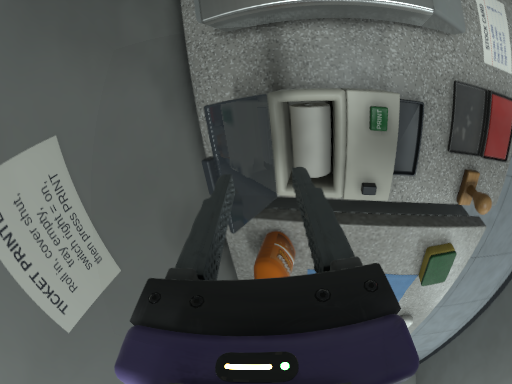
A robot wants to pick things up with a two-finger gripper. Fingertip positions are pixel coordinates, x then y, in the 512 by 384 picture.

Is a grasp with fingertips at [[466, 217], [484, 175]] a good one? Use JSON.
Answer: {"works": true}

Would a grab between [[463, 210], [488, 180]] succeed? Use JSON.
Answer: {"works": true}

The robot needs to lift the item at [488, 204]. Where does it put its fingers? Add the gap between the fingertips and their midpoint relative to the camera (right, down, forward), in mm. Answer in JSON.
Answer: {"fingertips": [[469, 218], [486, 176]], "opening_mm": 75, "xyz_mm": [339, 9, 191]}

